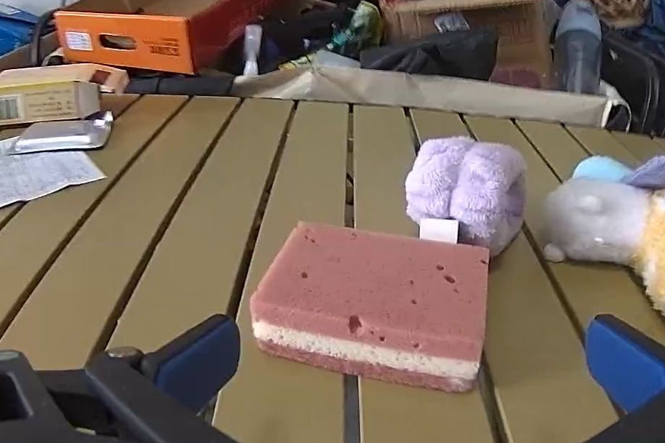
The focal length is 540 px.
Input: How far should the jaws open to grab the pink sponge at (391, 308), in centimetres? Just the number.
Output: 9.9
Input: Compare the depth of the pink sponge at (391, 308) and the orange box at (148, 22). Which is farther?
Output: orange box
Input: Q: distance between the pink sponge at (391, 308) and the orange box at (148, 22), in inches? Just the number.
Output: 20.0
